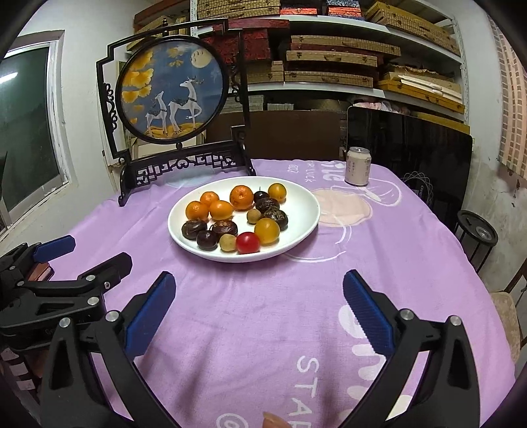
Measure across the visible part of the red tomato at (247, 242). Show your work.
Physical size ~ 3.2 cm
Opposite edges: (235, 244), (259, 241)
Size in the image = sqrt((259 - 235)**2 + (244 - 241)**2) = 24 px
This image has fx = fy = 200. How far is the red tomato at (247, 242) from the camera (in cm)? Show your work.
Depth = focal length * physical size / size in the image = 200 * 3.2 / 24 = 26.7 cm
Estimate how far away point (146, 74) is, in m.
0.362
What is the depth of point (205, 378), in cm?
13.6
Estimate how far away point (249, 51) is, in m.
0.838
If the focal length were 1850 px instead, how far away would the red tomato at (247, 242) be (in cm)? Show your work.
Depth = focal length * physical size / size in the image = 1850 * 3.2 / 24 = 246.7 cm
